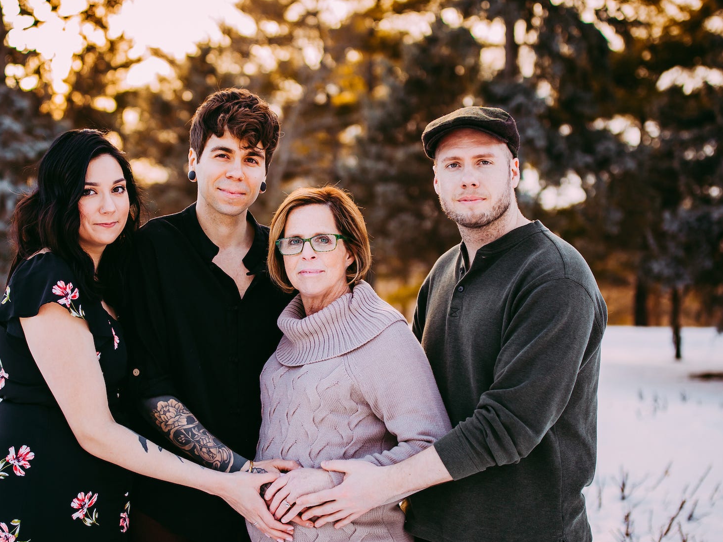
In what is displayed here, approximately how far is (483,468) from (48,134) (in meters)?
16.1

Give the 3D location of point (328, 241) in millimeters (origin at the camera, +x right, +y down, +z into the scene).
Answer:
(-129, -106, 2354)

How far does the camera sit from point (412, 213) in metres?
22.8

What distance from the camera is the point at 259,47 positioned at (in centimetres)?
2555

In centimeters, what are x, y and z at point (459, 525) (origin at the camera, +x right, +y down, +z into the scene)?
(34, 89, 224)

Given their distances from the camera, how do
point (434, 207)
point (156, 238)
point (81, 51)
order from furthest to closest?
point (434, 207)
point (81, 51)
point (156, 238)

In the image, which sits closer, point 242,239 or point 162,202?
point 242,239

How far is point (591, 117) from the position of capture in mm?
20161

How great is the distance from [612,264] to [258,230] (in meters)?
26.5

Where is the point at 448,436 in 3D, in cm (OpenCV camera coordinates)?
(27, 54, 208)

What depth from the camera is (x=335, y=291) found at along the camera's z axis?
2432 mm

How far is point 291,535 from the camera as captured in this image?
214 centimetres

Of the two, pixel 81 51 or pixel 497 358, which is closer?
pixel 497 358

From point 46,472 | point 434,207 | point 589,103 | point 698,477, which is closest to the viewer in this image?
point 46,472

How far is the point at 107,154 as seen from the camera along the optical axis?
2420 mm

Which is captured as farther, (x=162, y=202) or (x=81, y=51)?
(x=162, y=202)

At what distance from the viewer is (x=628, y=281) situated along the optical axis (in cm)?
2920

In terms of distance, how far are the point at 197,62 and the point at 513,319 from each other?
80.0ft

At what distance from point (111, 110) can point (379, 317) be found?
19.8m

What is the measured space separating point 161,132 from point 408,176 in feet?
35.4

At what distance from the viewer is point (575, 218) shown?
2406 cm

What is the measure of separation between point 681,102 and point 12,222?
18503 millimetres

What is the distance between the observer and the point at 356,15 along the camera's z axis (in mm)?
25577
